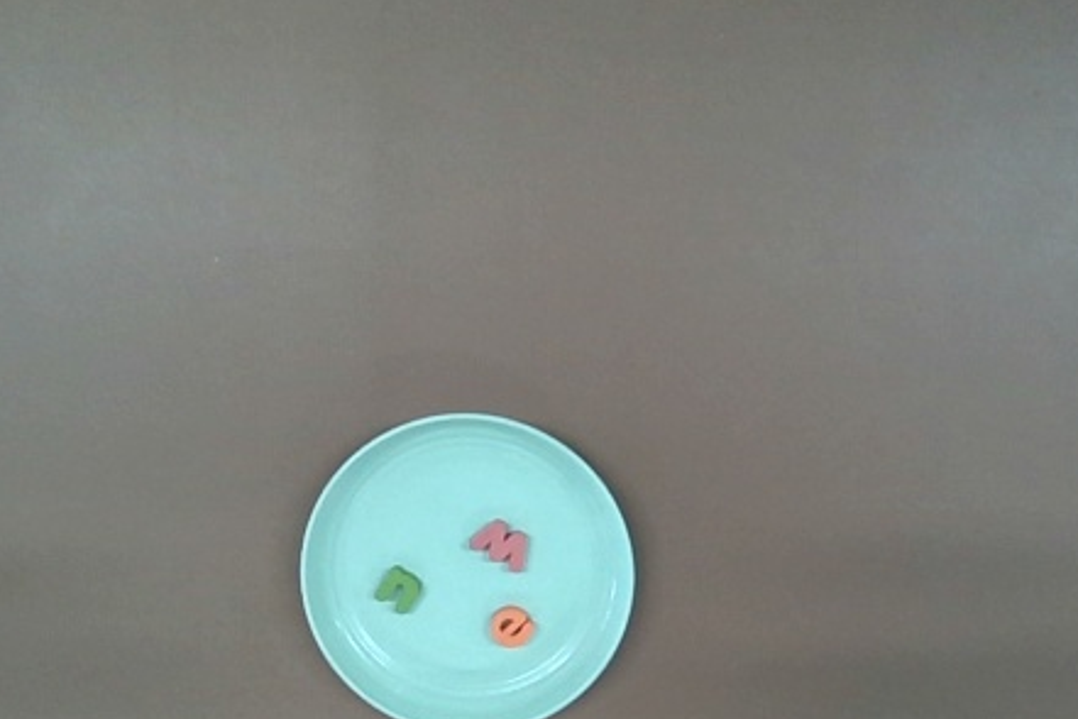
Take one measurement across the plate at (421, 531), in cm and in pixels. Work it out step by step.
Real size ≈ 19.9 cm
Edge pixels: (301, 574), (634, 574)
Size in the image = 634 - 301 = 333 px
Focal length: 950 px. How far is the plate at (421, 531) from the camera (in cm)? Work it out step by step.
Distance from the camera = focal length * real size / size in the image = 950 * 19.9 / 333 = 56.8 cm
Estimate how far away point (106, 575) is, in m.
0.593
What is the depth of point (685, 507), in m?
0.576
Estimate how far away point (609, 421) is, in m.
0.569
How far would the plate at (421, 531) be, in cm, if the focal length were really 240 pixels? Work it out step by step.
Distance from the camera = focal length * real size / size in the image = 240 * 19.9 / 333 = 14.3 cm
